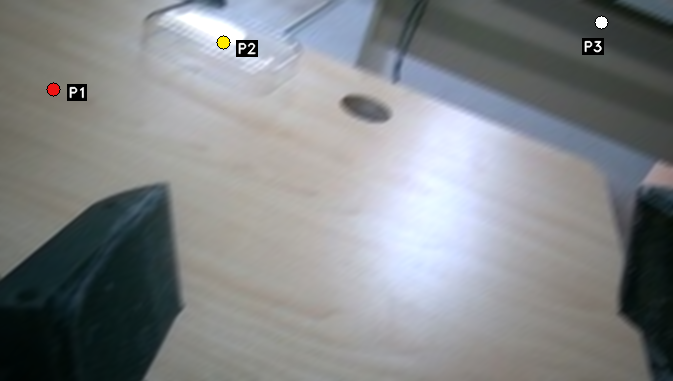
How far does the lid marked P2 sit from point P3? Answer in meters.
1.038
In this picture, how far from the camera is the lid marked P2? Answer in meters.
0.513
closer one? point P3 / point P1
point P1
